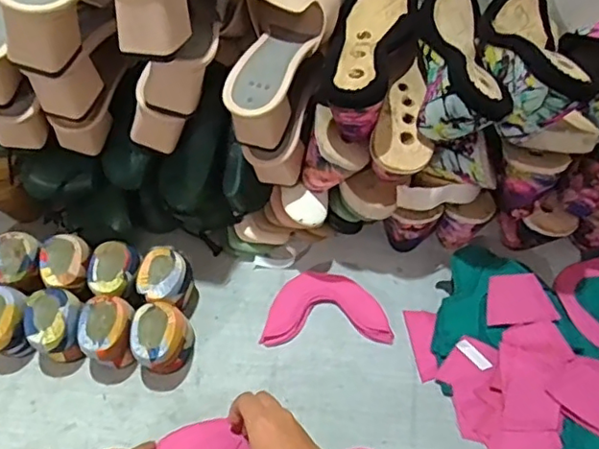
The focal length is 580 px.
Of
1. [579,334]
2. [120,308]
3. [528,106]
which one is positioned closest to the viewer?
[528,106]

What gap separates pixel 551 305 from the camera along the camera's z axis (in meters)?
0.64

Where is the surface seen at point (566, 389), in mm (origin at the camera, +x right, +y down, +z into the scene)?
(268, 166, 586)

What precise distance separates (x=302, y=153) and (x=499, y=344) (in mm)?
285

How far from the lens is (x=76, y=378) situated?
0.60 m

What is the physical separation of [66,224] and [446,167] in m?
0.42

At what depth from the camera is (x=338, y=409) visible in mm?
587

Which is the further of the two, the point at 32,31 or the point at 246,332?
the point at 246,332

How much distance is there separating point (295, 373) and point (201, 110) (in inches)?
11.28

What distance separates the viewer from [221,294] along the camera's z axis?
66.5 centimetres

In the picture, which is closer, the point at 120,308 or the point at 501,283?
the point at 120,308

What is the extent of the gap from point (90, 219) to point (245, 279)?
186 mm

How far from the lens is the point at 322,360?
24.26 inches

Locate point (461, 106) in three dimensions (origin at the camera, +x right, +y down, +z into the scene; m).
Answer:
(0.137, -0.101, 0.500)

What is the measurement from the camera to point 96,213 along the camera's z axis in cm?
65.2

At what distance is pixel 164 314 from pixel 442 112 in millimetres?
320

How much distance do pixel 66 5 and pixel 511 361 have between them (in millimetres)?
521

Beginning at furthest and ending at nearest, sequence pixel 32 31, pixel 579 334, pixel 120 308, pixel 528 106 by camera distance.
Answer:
pixel 579 334 → pixel 120 308 → pixel 528 106 → pixel 32 31

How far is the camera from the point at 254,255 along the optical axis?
676 millimetres

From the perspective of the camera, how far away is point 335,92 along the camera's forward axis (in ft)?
1.69

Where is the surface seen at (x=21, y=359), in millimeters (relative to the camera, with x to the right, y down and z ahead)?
(-290, 141, 604)

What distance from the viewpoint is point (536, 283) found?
641 millimetres

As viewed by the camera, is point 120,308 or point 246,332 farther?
point 246,332
